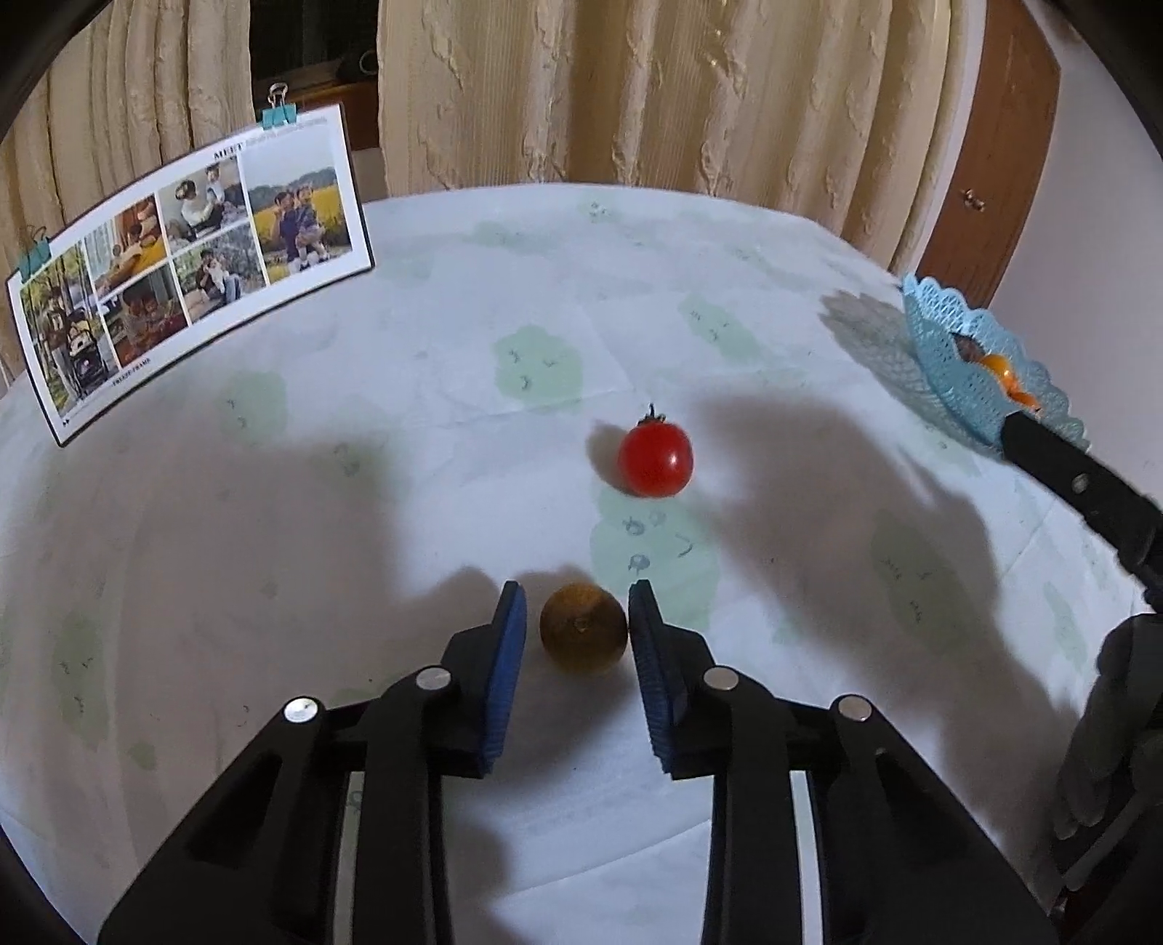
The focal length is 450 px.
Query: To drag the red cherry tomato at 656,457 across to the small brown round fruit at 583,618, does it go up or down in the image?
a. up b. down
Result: b. down
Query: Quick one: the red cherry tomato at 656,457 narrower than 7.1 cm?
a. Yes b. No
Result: a. Yes
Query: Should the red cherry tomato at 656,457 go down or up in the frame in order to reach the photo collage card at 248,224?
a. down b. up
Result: b. up
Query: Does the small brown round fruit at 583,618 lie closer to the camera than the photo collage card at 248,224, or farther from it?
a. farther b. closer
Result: b. closer
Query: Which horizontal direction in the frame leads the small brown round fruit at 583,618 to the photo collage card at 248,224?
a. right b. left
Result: b. left
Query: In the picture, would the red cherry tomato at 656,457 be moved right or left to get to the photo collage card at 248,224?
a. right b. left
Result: b. left
